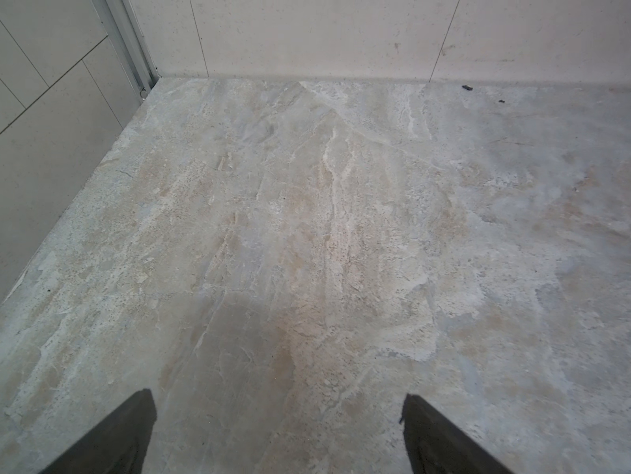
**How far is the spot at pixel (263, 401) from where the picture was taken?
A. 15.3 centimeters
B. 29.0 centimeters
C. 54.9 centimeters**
A.

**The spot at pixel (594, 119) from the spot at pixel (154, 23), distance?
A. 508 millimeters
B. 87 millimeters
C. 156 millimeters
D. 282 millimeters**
A.

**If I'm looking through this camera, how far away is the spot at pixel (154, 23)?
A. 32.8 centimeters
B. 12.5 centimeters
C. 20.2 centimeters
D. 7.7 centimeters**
A.

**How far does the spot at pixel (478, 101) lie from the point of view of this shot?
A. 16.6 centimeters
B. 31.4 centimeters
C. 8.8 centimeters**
B.

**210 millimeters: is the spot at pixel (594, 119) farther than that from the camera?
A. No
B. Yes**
B.

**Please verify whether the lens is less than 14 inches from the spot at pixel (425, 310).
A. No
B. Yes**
B.

